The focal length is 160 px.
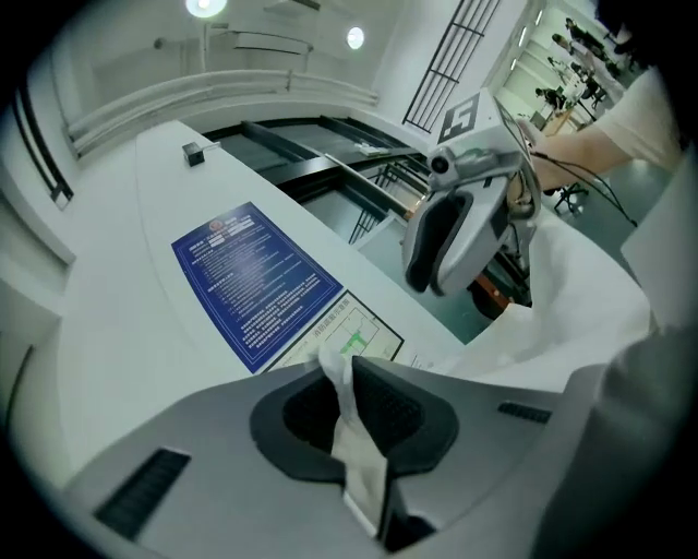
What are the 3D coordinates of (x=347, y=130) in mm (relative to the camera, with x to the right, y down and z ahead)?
(17, -2803, 2537)

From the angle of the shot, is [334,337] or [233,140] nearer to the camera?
[334,337]

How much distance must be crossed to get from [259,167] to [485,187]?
199.2 cm

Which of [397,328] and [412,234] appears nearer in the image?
[412,234]

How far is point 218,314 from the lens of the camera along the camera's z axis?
0.318 m

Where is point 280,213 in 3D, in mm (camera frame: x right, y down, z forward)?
(-225, -218, 523)

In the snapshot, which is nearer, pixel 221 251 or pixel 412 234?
pixel 412 234

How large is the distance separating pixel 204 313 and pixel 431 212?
470mm

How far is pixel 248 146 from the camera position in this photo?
1611mm

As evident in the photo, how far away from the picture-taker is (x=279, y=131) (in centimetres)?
203.7

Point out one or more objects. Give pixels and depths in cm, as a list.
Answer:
- blue notice (256, 283): 38.3 cm

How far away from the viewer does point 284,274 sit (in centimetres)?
41.6

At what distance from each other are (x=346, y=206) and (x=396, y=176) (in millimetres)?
988

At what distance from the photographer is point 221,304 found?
33.2 cm

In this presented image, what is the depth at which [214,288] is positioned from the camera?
342mm

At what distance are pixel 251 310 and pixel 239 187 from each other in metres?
0.517

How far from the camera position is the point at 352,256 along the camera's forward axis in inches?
20.53

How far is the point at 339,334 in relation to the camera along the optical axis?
1.255ft
